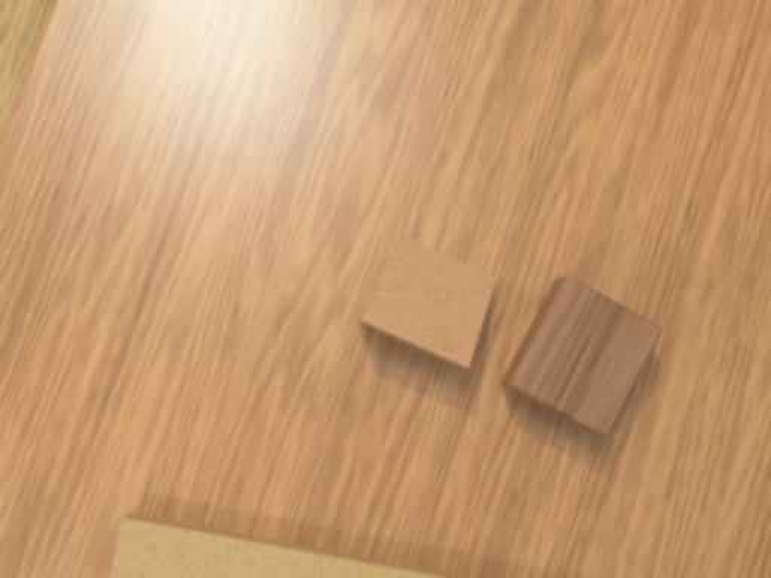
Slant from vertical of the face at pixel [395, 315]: 58 degrees
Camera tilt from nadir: 6 degrees
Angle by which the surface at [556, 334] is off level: 0 degrees
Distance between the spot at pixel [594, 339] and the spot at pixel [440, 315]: 7.0 centimetres
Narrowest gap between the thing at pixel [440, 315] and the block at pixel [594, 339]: 2.1 centimetres
